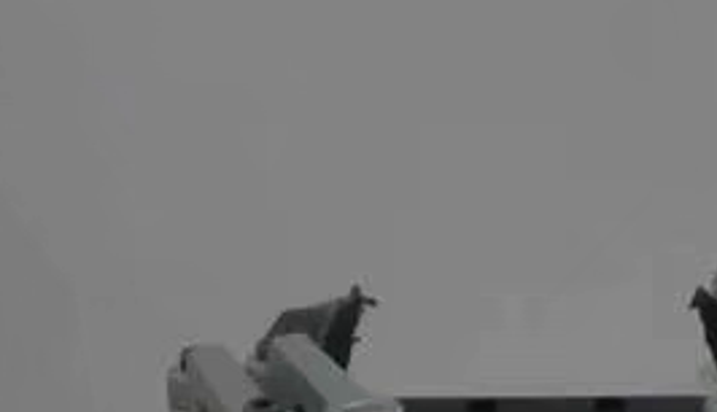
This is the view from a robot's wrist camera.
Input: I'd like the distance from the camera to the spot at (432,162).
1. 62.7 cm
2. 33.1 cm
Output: 1
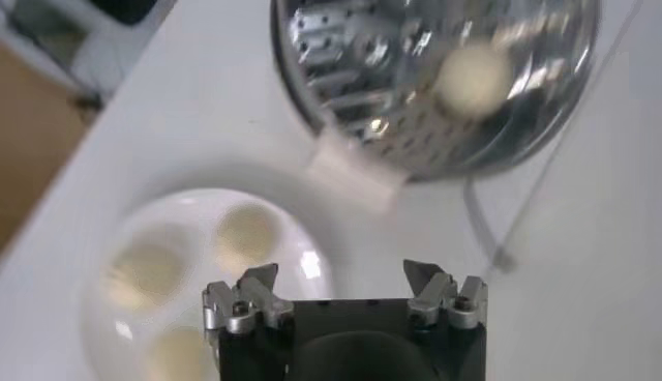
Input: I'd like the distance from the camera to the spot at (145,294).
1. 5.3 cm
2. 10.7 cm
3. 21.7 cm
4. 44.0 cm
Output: 4
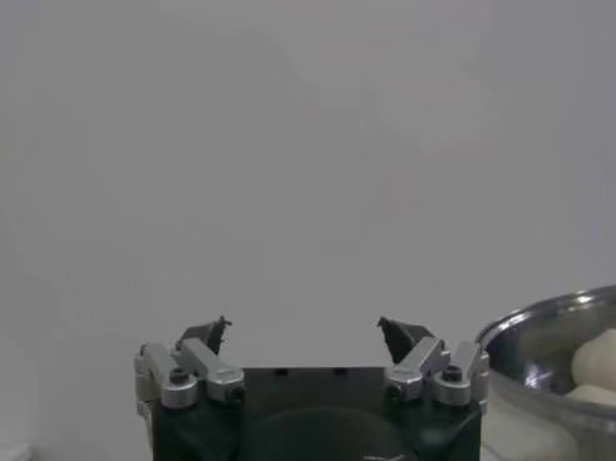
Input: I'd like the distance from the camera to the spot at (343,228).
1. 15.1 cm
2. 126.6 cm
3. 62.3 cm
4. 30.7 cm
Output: 3
